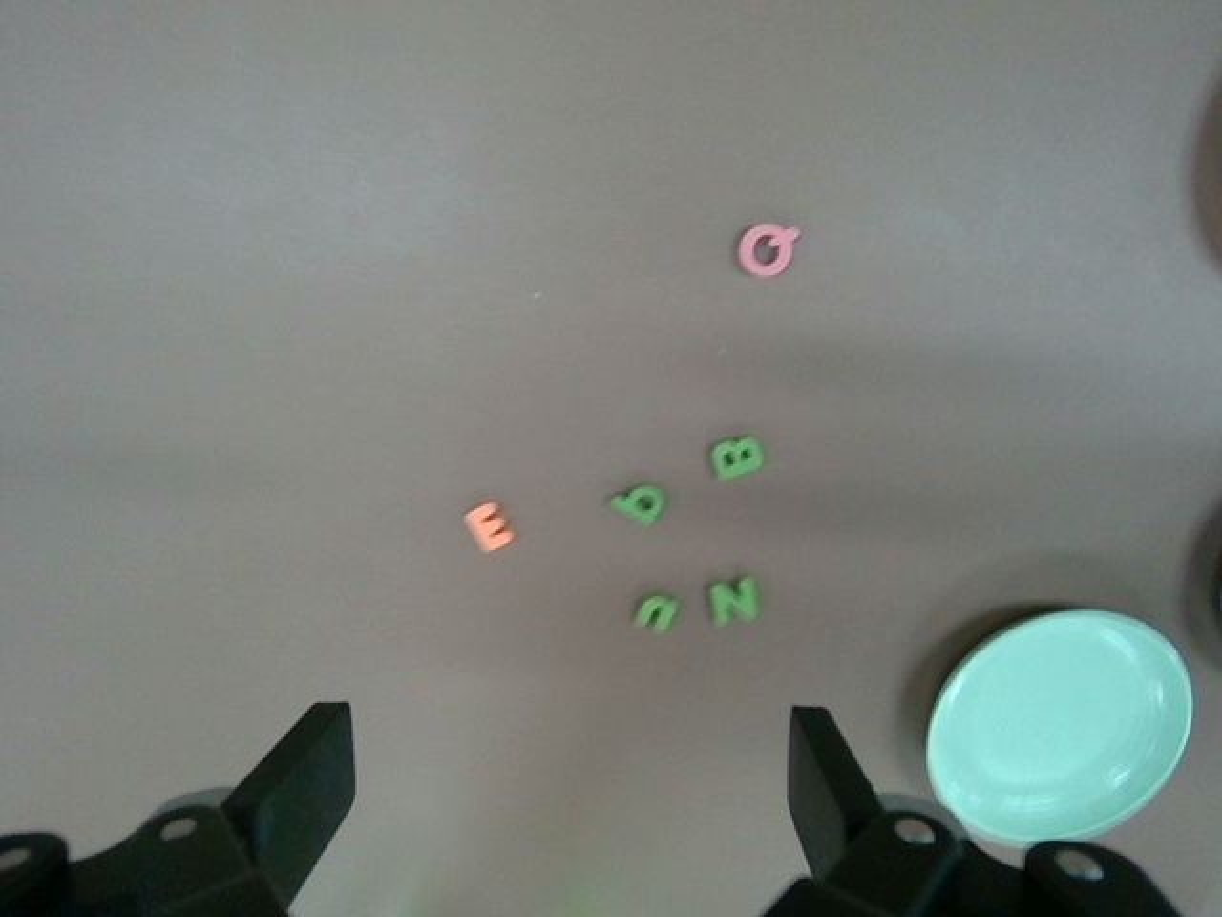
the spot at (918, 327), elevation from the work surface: 0.000 m.
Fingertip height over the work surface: 0.351 m.
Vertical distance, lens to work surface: 0.493 m.
